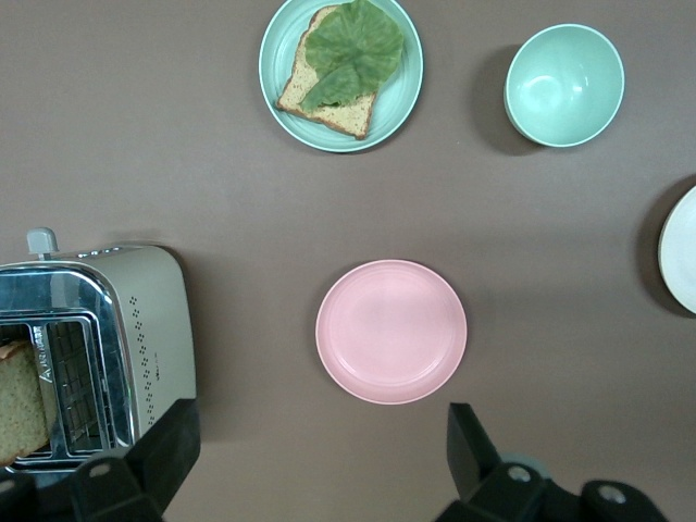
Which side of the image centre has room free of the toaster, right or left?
right
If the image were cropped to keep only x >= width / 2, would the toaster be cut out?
yes
